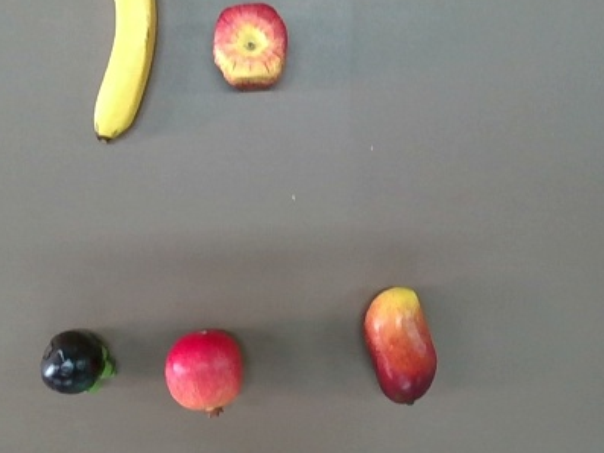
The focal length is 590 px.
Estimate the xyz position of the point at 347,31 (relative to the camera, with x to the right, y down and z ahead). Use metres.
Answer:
(0.042, -0.181, 0.563)

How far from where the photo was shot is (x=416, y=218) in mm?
598

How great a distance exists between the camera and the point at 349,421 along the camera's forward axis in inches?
24.95

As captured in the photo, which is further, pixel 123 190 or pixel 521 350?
pixel 521 350

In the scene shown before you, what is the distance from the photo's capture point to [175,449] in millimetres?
627

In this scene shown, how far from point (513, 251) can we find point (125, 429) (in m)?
0.452

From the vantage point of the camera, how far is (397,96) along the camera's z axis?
57.6 centimetres

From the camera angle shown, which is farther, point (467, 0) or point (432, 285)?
point (432, 285)

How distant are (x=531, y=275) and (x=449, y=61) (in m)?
0.233

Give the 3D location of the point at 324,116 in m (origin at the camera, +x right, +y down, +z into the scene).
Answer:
(0.021, -0.105, 0.575)

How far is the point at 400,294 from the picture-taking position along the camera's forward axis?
0.580 m

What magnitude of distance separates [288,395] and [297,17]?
38.1 cm

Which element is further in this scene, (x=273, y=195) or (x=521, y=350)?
(x=521, y=350)

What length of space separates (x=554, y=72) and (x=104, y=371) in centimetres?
53.1

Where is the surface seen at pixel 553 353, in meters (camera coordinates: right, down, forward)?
(0.269, 0.137, 0.634)

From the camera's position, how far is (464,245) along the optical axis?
60.7 cm

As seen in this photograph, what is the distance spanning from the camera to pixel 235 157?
0.577 metres

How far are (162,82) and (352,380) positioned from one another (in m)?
0.359

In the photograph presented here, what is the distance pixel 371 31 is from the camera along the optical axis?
0.565 meters

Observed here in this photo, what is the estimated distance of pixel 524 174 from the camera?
59.7 cm

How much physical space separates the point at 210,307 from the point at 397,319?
0.189 meters
